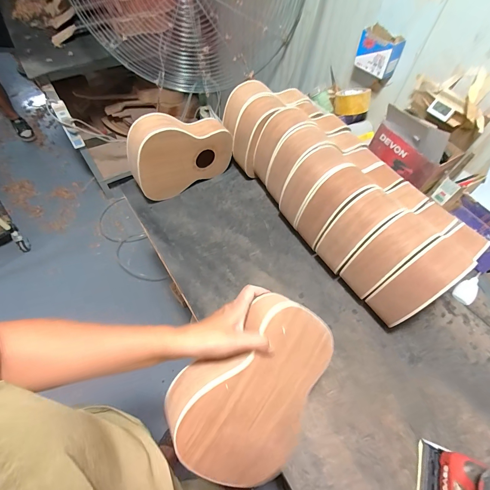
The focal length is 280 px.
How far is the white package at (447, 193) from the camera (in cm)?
76.1
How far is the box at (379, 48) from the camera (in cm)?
78.4
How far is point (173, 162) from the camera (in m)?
0.693
